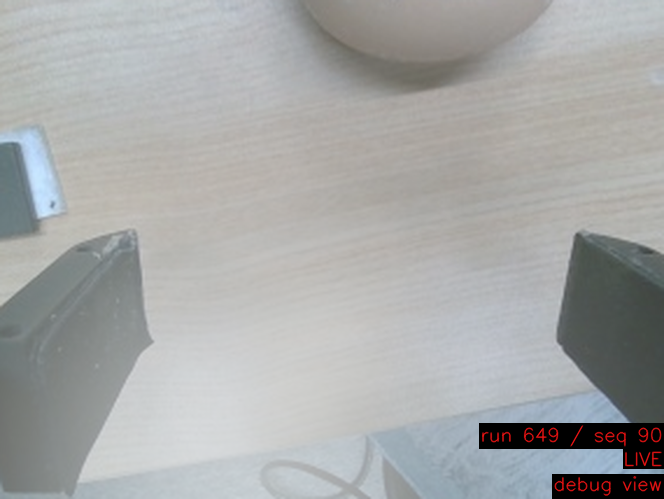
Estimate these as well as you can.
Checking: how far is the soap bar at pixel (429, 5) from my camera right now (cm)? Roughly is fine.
Around 9 centimetres.
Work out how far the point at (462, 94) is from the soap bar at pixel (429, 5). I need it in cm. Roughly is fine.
Around 3 centimetres.
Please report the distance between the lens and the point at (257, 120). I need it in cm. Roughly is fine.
Around 11 centimetres.
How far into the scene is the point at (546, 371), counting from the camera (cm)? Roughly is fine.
Around 13 centimetres.
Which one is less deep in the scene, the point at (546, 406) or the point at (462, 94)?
The point at (462, 94).
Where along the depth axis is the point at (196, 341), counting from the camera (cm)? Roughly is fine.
Around 12 centimetres.
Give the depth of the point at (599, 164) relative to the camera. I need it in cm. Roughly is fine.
Around 12 centimetres.
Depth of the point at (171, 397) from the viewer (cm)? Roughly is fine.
Around 12 centimetres.
